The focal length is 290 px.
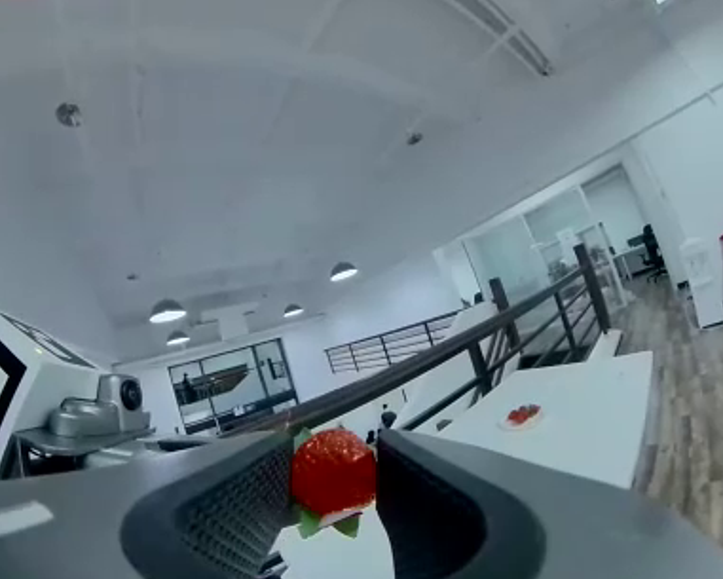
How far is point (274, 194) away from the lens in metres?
3.95

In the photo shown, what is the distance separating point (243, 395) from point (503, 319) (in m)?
6.06

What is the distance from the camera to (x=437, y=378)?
309.6cm

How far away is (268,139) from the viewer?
3025 mm

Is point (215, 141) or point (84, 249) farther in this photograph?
point (84, 249)

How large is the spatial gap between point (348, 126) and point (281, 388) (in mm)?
5536

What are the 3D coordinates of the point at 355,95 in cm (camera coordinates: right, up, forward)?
(-3.9, 219.7, 288.3)

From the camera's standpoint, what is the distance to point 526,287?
5505mm

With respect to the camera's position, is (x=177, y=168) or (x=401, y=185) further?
(x=401, y=185)

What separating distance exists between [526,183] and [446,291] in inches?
89.44

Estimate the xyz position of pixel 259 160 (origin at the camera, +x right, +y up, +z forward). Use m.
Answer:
(-1.261, 1.620, 3.250)

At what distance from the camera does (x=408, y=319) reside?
19.308 ft

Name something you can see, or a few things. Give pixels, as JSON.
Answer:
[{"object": "red strawberry", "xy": [331, 473]}]

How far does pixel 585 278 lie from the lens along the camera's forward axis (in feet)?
10.50

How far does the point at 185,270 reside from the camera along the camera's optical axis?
460.6 centimetres

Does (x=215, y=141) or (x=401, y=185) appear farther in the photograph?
(x=401, y=185)

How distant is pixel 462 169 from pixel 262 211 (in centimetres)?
321.5

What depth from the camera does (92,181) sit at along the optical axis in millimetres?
2276
